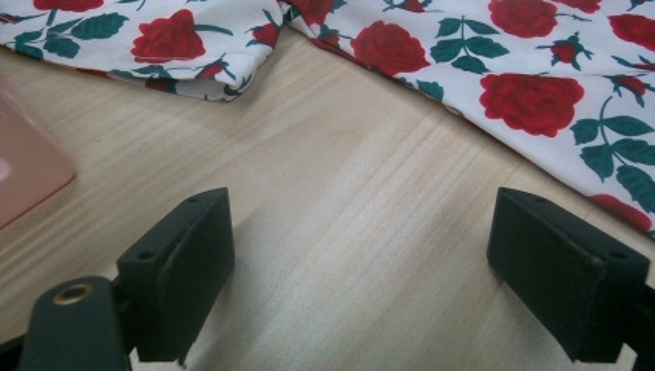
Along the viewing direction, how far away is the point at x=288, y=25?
around 15.4 cm

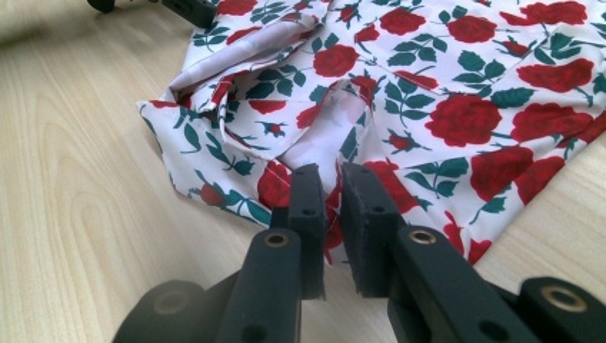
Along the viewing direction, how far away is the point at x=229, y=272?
around 14.1 cm

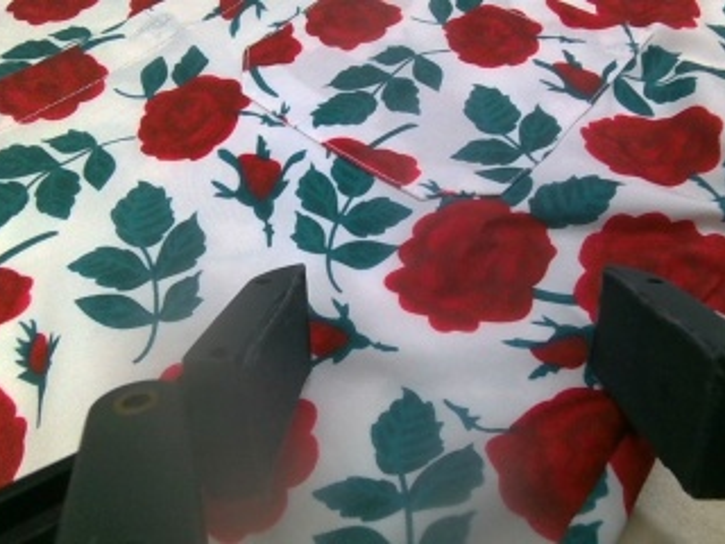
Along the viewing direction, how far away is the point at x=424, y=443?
around 9.6 cm

